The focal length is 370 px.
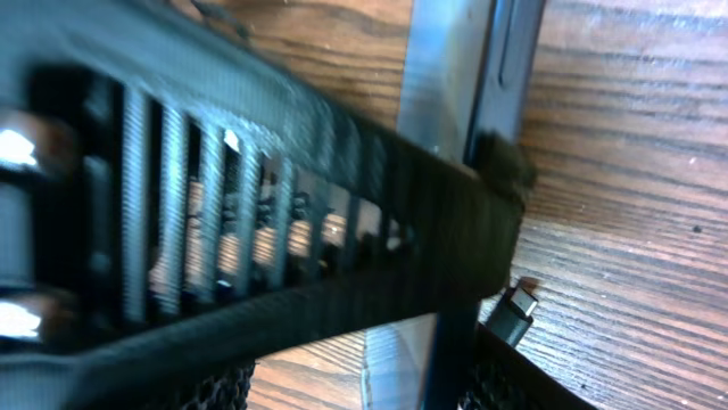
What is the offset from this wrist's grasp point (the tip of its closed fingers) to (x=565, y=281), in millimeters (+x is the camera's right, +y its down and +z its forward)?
(70, -8, 30)

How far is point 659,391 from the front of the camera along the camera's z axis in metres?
0.120

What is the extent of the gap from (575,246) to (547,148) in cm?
3.4

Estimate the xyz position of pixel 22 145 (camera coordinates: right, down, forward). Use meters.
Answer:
(-0.042, -0.007, 0.045)

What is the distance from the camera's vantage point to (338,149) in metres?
0.052

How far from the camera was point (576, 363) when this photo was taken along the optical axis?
0.426 feet

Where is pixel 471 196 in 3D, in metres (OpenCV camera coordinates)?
(0.018, -0.001, 0.059)

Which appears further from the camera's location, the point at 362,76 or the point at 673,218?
the point at 362,76

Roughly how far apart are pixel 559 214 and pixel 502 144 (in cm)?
6.2

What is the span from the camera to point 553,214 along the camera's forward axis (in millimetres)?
122

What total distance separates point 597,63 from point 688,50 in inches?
0.81

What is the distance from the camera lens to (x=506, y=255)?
6.6 centimetres

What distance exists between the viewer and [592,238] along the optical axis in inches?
4.66

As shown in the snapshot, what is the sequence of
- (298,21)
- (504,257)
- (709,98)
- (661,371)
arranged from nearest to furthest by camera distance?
(504,257)
(709,98)
(661,371)
(298,21)

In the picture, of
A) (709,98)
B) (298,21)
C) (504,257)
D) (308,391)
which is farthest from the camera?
(308,391)

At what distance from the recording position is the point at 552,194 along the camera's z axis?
121mm

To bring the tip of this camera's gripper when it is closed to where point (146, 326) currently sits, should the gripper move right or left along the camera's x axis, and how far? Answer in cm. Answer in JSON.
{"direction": "left", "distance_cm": 3.0}

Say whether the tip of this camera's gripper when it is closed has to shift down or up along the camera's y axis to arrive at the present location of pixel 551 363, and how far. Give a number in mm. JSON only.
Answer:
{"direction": "down", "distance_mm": 24}

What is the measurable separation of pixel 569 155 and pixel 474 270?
75 millimetres

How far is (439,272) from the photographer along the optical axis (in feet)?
0.200

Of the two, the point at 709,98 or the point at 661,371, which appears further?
the point at 661,371

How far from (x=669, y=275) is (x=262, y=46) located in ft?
0.556

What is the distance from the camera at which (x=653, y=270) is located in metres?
0.113

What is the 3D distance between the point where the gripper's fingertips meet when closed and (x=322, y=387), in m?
0.114

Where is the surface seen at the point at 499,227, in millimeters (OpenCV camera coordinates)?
(24, 4, 64)

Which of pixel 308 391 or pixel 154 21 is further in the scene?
pixel 308 391
